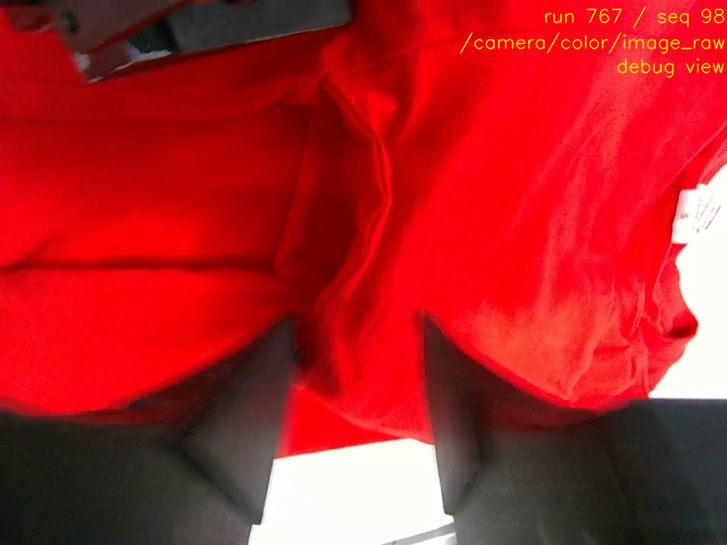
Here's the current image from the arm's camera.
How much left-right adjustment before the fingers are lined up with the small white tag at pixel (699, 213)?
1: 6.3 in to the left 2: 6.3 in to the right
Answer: 2: 6.3 in to the right
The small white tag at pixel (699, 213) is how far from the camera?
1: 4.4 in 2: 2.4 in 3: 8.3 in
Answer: 3: 8.3 in
